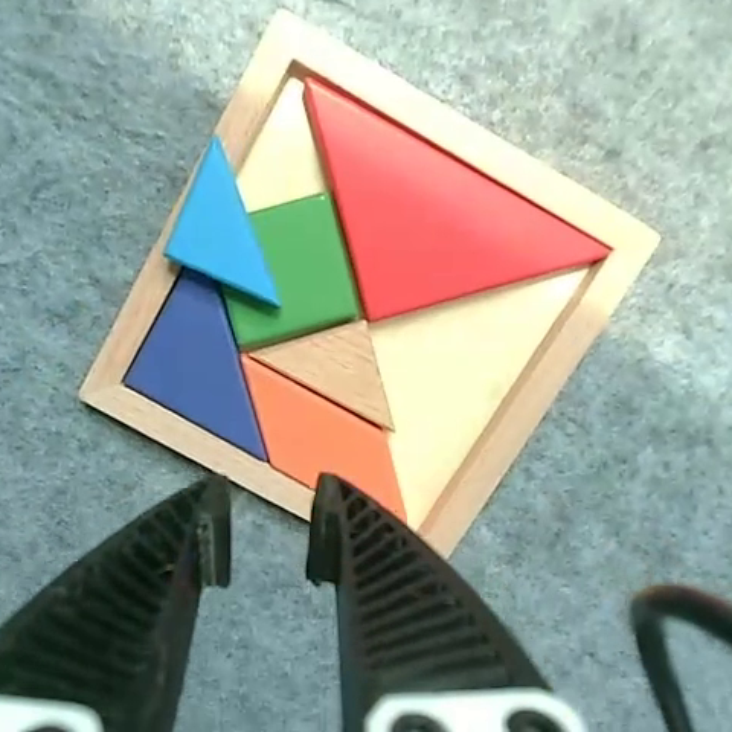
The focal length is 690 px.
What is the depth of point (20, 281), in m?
0.204
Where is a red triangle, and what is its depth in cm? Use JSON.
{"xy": [430, 199], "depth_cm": 18.7}
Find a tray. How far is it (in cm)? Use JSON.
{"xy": [261, 93], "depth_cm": 18.4}
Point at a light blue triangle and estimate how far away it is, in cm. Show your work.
Pixel: (221, 231)
Edge pixels: (165, 251), (249, 220)
Size in pixels = √((249 − 165)² + (251 − 220)²) = 90 px
True size ≈ 2.4 cm
Distance from the camera = focal length × true size / size in pixels = 690 × 2.4 / 90 = 18.4 cm
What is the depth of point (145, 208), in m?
0.199
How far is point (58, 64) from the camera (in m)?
0.192
